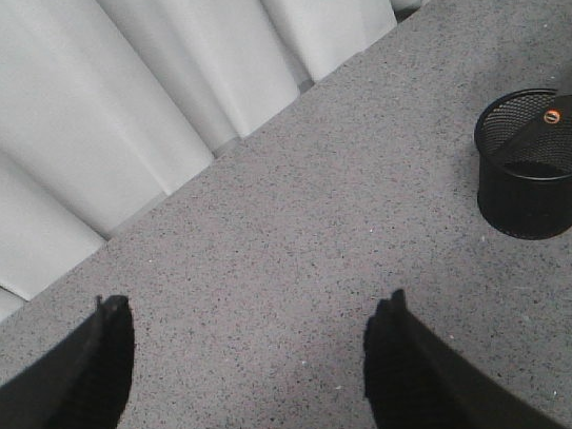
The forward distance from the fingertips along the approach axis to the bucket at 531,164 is thirty-four centimetres.
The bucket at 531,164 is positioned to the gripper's right.
